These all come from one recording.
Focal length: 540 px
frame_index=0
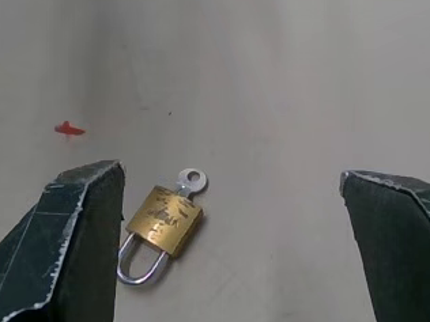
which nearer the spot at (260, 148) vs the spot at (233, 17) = spot at (260, 148)
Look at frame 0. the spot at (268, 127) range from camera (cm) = 23.0
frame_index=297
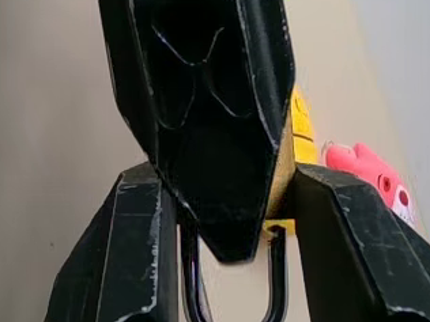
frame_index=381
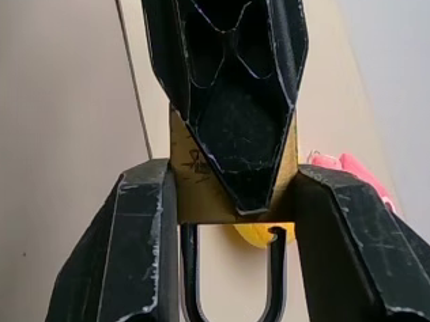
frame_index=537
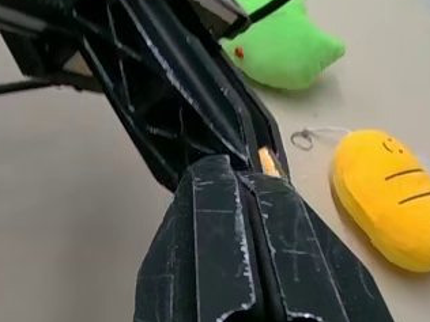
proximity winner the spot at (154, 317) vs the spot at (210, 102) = spot at (154, 317)
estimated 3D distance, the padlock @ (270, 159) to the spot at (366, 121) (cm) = 32.0
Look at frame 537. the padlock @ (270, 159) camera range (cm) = 11.3
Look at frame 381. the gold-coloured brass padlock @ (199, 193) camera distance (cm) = 10.2
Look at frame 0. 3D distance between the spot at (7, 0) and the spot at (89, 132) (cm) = 11.5
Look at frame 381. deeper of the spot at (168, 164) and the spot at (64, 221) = spot at (64, 221)
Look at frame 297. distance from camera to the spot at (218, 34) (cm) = 7.4
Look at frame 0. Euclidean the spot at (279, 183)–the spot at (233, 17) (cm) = 9.6
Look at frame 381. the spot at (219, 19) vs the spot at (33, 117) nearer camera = spot at (219, 19)
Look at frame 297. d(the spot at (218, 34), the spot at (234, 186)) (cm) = 2.2
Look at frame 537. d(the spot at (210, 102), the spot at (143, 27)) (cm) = 2.3
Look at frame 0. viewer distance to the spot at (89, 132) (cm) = 24.3
